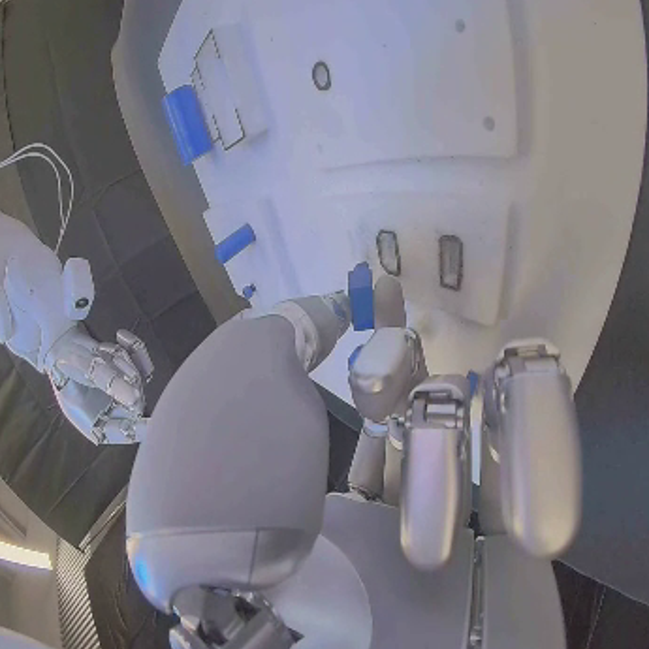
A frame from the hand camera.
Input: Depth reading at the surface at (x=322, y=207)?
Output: 16.7 centimeters.
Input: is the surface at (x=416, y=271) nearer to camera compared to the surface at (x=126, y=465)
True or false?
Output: True.
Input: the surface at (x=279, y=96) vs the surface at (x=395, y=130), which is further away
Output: The surface at (x=279, y=96).
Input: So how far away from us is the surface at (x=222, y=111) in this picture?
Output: 16.4 centimeters.
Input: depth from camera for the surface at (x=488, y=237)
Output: 9.6 centimeters.
